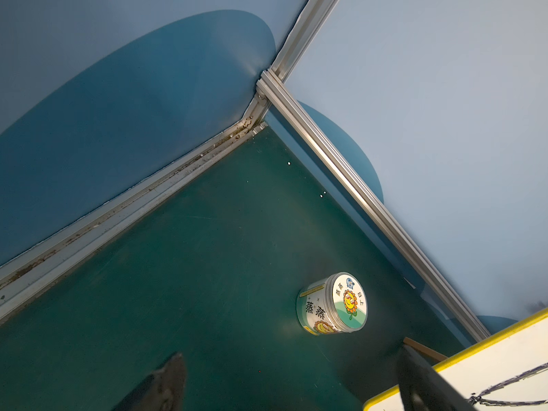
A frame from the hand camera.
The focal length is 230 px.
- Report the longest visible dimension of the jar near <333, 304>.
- 115 millimeters or so.
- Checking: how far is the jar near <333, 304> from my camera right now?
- Its depth is about 327 millimeters.
